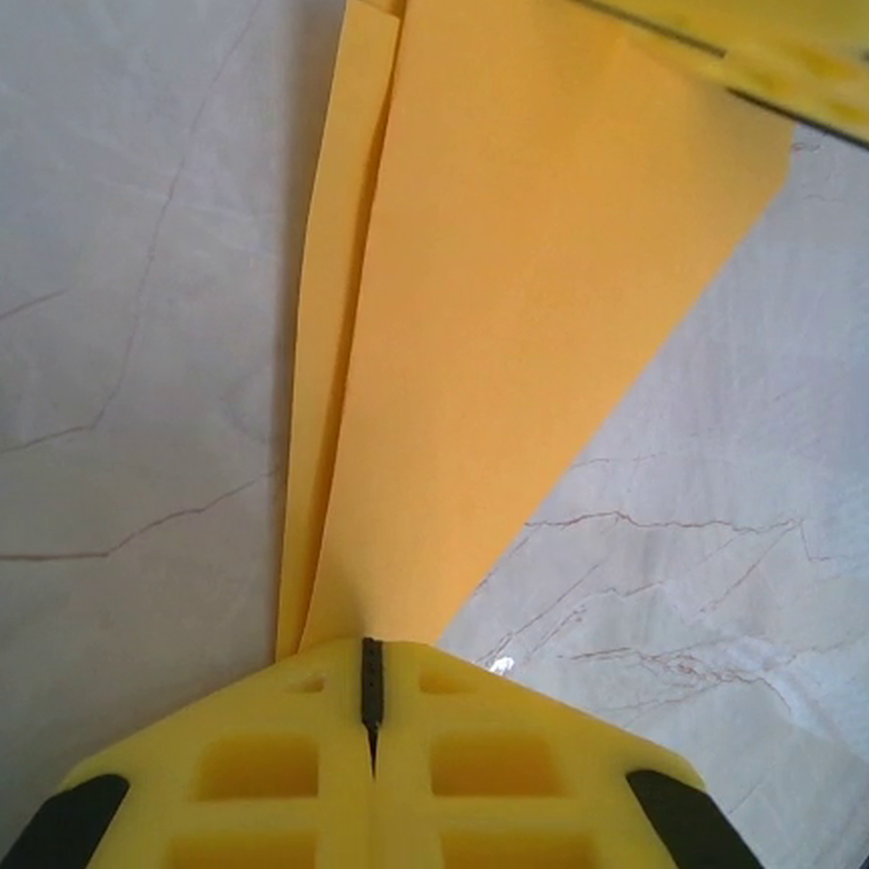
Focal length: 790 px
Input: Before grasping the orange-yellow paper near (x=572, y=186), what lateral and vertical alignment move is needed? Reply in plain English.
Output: 2.6 centimeters to the right and 5.1 centimeters up, roughly.
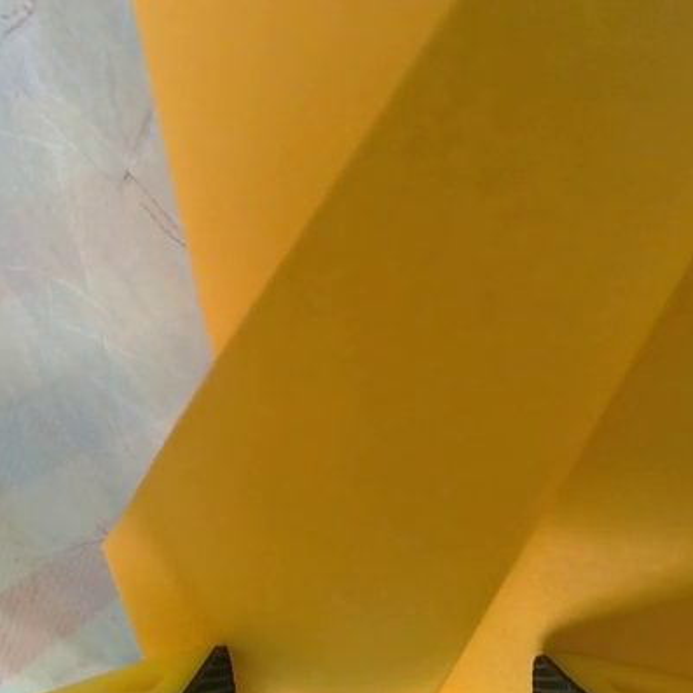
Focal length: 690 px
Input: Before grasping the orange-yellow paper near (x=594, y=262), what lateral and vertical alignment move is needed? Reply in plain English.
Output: 1.7 centimeters to the right and 5.9 centimeters up, roughly.
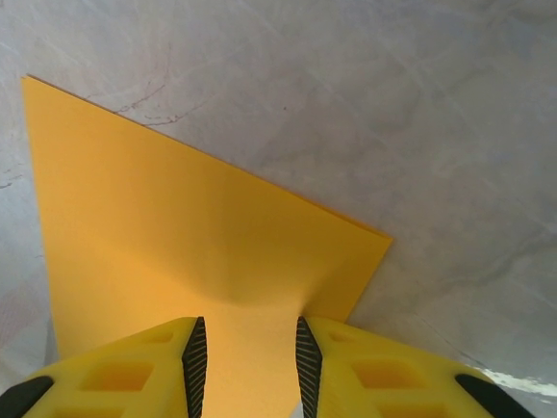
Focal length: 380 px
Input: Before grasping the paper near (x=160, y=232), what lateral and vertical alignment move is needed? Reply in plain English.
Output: 2.4 centimeters to the left and 1.9 centimeters up, roughly.
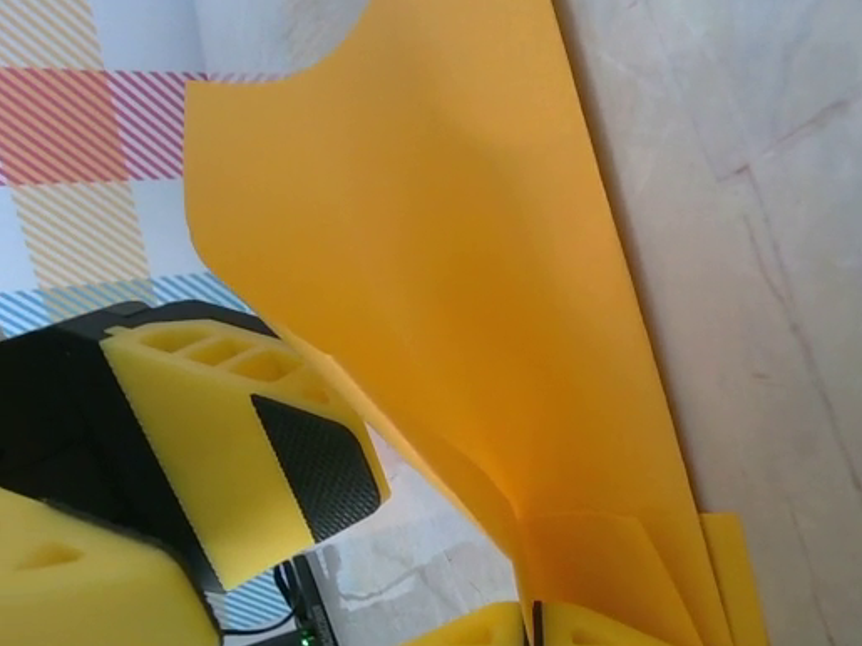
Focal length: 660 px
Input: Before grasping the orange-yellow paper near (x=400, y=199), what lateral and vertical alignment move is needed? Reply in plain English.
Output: 2.1 centimeters to the left and 5.3 centimeters up, roughly.
